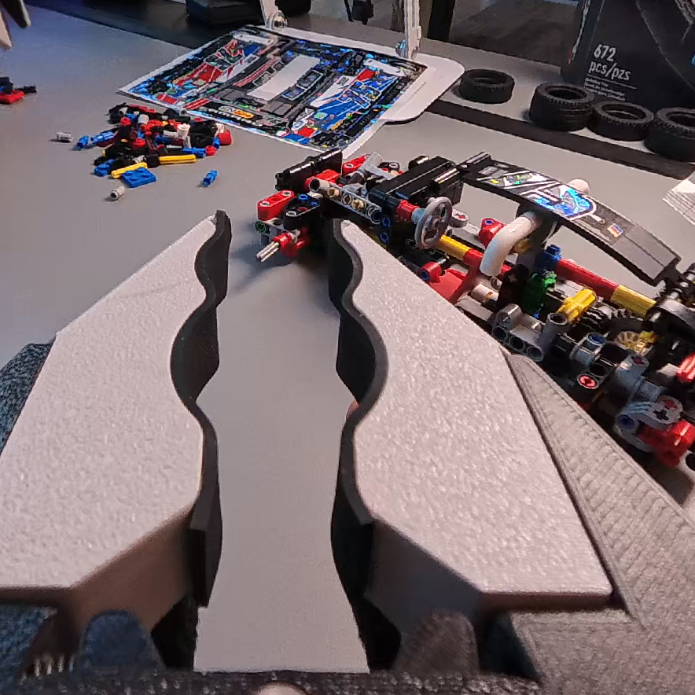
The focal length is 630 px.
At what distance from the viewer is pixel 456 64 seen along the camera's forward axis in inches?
22.18

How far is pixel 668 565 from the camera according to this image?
0.237 ft

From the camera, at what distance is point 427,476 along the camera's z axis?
78 millimetres

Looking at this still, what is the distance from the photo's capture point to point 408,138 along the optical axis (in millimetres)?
444

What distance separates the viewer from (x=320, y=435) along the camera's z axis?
0.243m

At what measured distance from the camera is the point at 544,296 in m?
0.274

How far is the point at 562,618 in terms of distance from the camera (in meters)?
0.067

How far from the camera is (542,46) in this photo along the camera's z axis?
2847 millimetres
